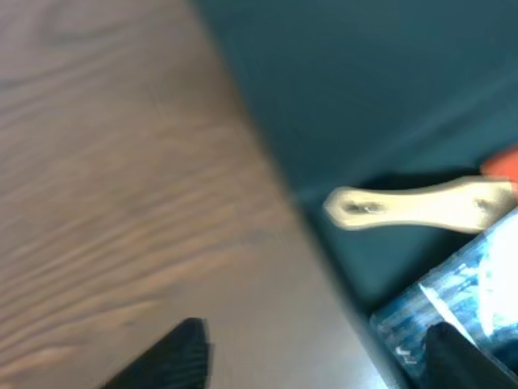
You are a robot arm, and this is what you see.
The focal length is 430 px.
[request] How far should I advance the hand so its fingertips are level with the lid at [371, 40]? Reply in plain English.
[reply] The approach depth from the fingertips to the lid at [371, 40] is about 23.2 centimeters.
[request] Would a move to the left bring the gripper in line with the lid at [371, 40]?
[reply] No
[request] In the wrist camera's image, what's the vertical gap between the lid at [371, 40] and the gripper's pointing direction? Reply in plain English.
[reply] Viewed through the wrist-mounted camera, the lid at [371, 40] is displaced vertically from the gripper's boresight by 3.7 centimeters up.
